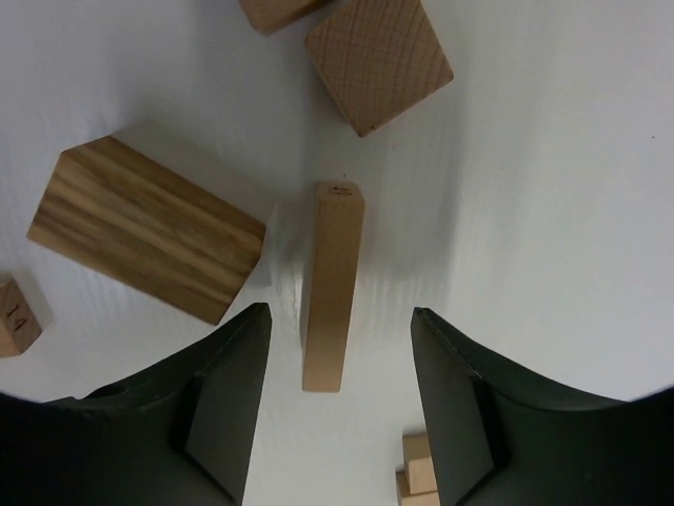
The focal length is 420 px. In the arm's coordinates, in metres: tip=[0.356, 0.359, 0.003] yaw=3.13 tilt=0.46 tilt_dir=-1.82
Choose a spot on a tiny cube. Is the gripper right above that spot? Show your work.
Tiny cube: pixel (377, 57)
Spot straight below the gripper: (336, 318)
Error right in the image ≈ 0.010 m
Error up in the image ≈ 0.084 m
Image right, in the arm's axes = (cos(yaw), sin(yaw)) = (cos(3.13), sin(3.13)) = (-1.000, 0.012)
Image up, in the arm's axes = (-sin(yaw), cos(yaw)) = (-0.012, -1.000)
Move = error right × image right + error up × image up = 0.010 × (-1.000, 0.012) + 0.084 × (-0.012, -1.000) = (-0.011, -0.084) m
Target = tip + move = (0.356, 0.359) + (-0.011, -0.084) = (0.345, 0.275) m
Length of the move = √((-0.011)² + (-0.084)²) = 0.085 m
Lined up (within 0.02 m)? 0.085 ≥ 0.02, so no
